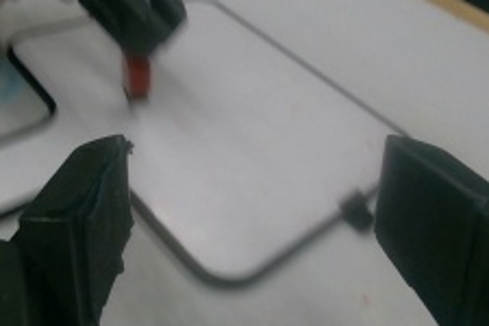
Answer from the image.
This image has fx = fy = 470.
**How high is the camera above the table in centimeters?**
About 16.3 cm

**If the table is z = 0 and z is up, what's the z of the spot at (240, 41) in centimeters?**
About 0.0 cm

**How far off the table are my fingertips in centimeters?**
About 8.3 cm

